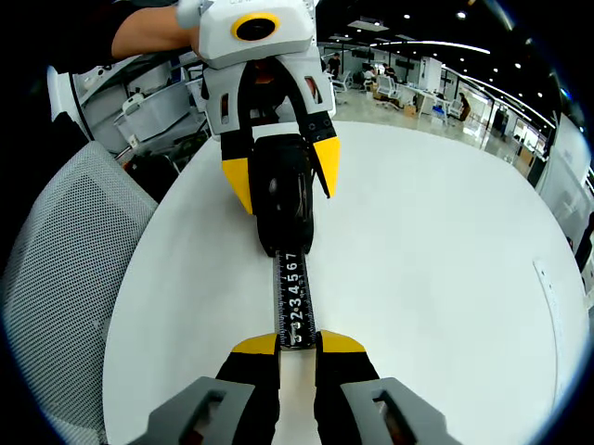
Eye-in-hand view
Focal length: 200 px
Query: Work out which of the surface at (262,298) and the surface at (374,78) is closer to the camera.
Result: surface at (262,298)
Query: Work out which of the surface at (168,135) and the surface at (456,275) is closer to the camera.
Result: surface at (456,275)
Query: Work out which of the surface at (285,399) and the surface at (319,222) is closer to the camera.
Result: surface at (285,399)
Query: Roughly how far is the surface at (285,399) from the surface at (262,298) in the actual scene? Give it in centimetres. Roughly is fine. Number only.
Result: 8
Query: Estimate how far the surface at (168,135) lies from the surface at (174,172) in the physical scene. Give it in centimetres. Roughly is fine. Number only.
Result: 36
